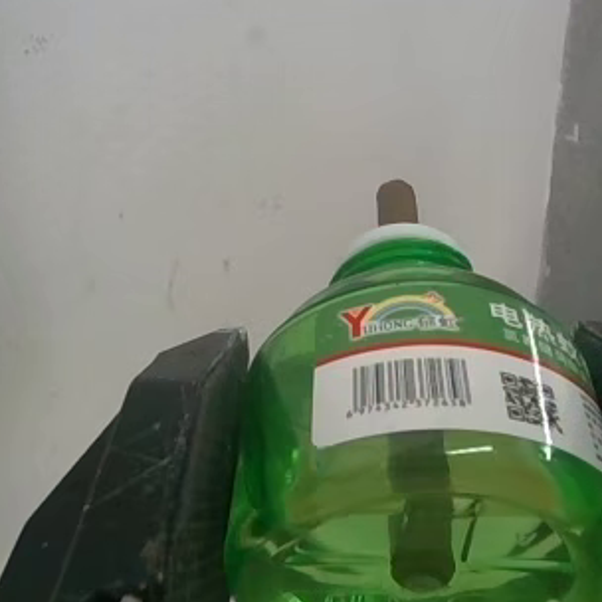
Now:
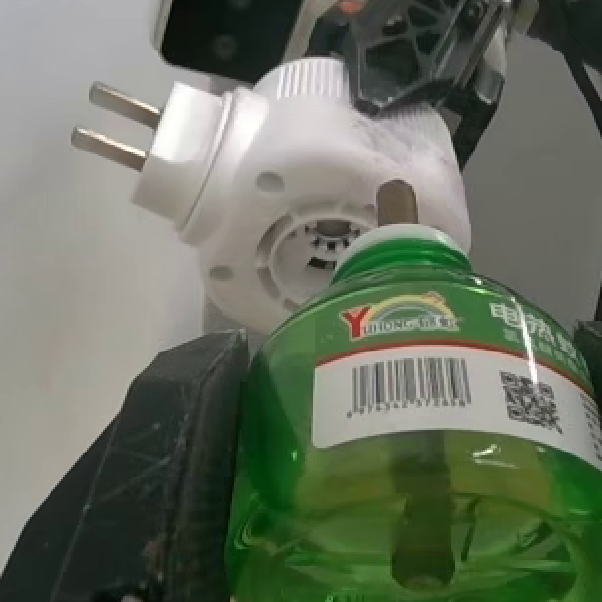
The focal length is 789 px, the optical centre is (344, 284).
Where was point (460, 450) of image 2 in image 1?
moved
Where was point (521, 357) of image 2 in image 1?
on the gripper
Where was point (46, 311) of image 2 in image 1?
hidden
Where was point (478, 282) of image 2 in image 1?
on the gripper
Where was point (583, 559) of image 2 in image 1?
on the gripper
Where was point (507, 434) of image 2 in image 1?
on the gripper
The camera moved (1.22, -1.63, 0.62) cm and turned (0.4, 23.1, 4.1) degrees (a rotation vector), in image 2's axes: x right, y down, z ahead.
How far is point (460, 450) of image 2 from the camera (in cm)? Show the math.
In image 1: it moved, so can't triangulate
Estimated depth ≈ 6.7 cm
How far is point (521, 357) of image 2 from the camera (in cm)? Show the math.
In image 1: it moves with the camera, so can't triangulate
Estimated depth ≈ 7.5 cm
